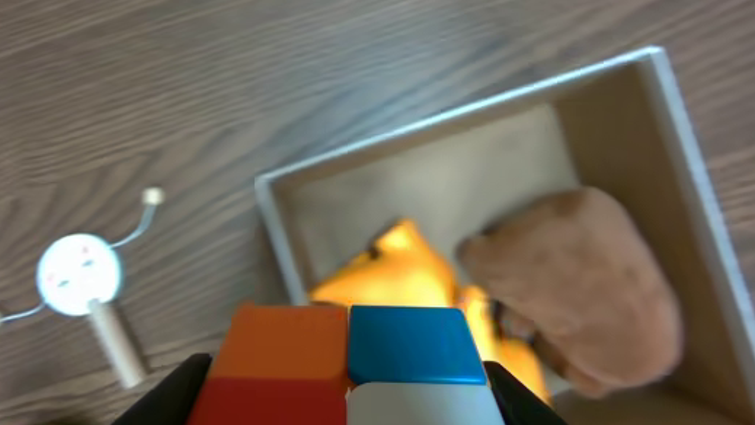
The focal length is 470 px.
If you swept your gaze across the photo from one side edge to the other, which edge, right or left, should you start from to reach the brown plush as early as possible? Right.
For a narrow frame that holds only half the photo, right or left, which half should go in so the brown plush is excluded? Left.
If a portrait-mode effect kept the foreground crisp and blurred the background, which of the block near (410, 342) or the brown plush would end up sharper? The block.
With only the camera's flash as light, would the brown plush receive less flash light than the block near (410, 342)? Yes.
